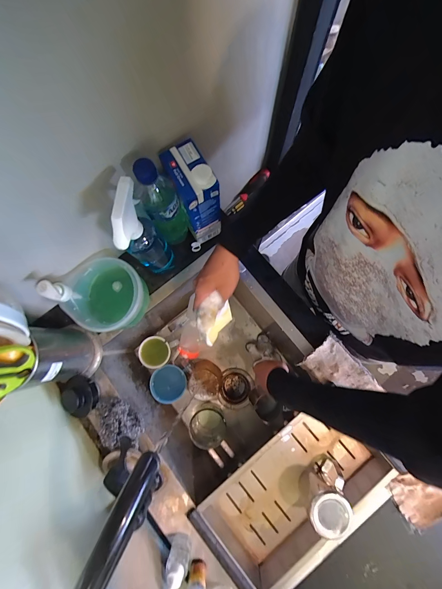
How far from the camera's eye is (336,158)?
351 millimetres

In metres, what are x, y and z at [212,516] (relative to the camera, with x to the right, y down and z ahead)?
(-0.018, 0.463, 0.526)

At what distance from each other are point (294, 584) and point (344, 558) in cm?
10.2

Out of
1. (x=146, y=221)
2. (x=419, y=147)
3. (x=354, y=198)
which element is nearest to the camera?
(x=419, y=147)

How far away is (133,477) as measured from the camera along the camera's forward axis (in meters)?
0.228

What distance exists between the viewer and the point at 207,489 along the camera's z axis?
2.154 feet

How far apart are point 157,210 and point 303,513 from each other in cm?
65.5

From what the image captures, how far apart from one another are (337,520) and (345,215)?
504mm

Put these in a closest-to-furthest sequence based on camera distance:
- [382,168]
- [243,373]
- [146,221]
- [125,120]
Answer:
[382,168] < [125,120] < [146,221] < [243,373]

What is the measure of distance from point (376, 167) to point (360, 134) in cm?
14.3

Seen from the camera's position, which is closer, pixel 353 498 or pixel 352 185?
pixel 352 185

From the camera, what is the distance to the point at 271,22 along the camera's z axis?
36.1 cm

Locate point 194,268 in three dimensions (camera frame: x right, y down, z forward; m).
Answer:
(-0.059, -0.056, 0.556)

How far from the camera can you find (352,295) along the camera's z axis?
14.12 inches

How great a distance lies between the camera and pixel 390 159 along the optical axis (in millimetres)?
208

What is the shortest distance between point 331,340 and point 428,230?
1.159 feet

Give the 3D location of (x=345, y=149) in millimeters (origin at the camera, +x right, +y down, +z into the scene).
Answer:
(168, -196, 341)

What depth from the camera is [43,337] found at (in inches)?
16.41

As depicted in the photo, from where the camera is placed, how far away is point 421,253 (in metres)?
0.222

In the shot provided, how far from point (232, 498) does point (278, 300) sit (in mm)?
428

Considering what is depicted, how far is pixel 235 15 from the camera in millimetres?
308

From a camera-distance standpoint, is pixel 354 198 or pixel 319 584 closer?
pixel 354 198

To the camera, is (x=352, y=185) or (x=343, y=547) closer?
(x=352, y=185)
